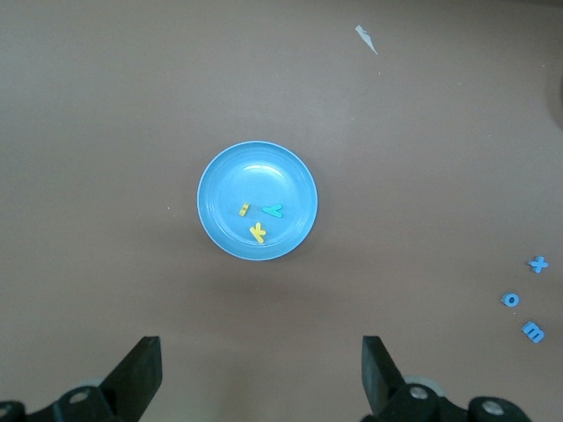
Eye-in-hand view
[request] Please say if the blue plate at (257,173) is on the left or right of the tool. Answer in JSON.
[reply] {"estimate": "left"}
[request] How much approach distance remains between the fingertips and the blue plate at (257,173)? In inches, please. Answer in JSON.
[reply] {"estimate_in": 16}
